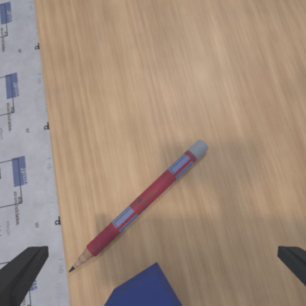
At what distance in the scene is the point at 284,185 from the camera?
18.6cm

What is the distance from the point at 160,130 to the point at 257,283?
12.3 cm

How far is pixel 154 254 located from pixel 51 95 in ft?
0.491

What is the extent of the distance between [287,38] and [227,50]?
0.160 ft

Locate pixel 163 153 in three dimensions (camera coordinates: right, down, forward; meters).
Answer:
(0.008, 0.000, 0.194)

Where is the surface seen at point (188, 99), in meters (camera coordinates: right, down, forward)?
(0.028, -0.042, 0.202)

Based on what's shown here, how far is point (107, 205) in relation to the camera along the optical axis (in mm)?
186

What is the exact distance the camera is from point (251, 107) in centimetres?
19.9

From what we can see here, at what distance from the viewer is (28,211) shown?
801mm

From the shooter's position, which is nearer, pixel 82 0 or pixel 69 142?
pixel 69 142

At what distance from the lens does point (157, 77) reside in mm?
208

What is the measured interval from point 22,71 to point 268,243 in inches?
39.36

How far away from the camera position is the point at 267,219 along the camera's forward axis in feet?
0.594

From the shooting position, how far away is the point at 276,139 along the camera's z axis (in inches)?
7.61

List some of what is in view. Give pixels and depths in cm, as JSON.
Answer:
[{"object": "pen", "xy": [141, 203], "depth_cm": 17.6}]

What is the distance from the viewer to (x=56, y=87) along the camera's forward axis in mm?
209

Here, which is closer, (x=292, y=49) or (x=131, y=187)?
(x=131, y=187)
